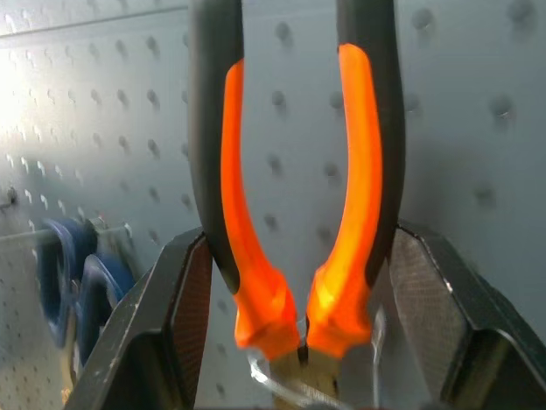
the spot at column 303, row 113 z-depth - 125 mm.
the spot at column 370, row 95 to the spot at column 199, row 237 dist - 51 mm.
front-most of the spot at column 105, row 194, the spot at column 370, row 95 - The spot at column 370, row 95.
the spot at column 52, row 48 to the spot at column 53, row 153 straight line - 65 mm.
sensor-to-spot at column 52, row 48 distance - 200 mm.
camera range to the spot at column 53, row 153 - 224 mm.
